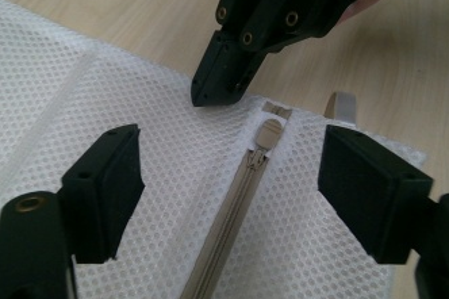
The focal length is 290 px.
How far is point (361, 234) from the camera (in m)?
0.084
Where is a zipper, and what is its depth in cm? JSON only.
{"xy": [211, 259], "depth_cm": 13.7}
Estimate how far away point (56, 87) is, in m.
0.170
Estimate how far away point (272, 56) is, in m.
0.188
